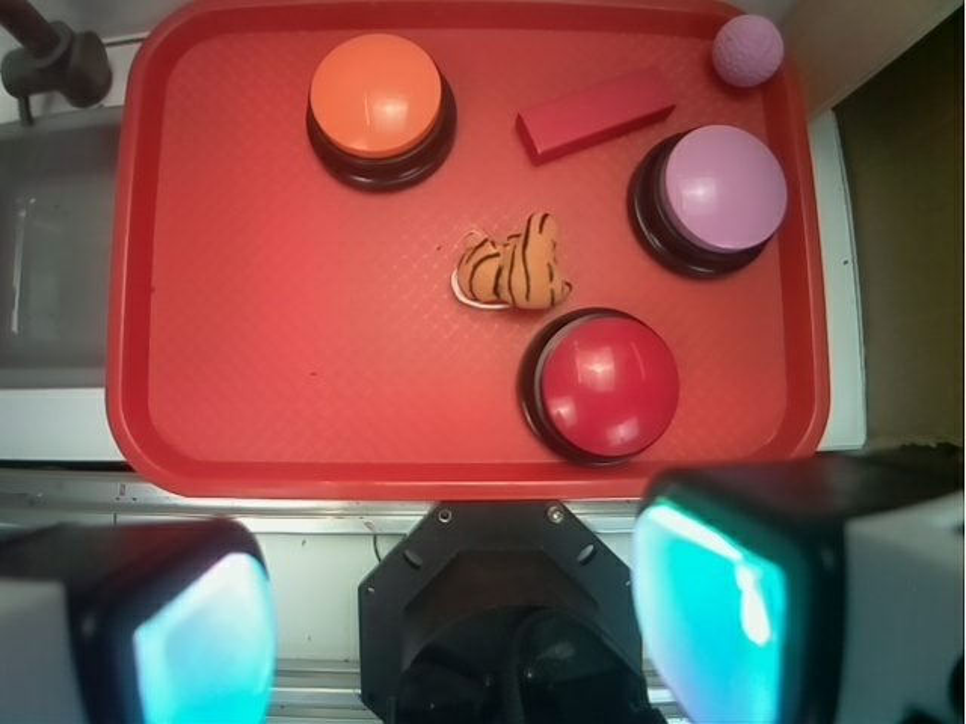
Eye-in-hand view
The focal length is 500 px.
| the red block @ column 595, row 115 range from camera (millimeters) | 282 |
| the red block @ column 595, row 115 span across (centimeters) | 3.2 |
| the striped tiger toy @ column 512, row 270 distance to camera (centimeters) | 25.2 |
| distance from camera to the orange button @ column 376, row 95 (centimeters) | 25.9 |
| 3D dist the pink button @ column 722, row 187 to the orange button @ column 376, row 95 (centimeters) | 19.0 |
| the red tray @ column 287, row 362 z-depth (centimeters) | 28.1 |
